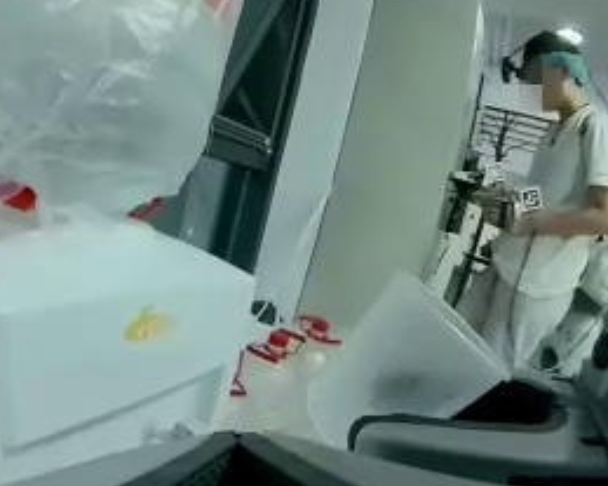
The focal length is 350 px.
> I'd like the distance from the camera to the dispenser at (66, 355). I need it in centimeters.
18.8 centimeters.
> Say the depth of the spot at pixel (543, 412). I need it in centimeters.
14.7 centimeters.
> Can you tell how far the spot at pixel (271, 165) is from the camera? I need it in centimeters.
148.2 centimeters.
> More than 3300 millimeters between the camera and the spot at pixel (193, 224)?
No.
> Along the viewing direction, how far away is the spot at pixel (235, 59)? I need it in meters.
1.413 meters.
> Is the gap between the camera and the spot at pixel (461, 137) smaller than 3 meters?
Yes.
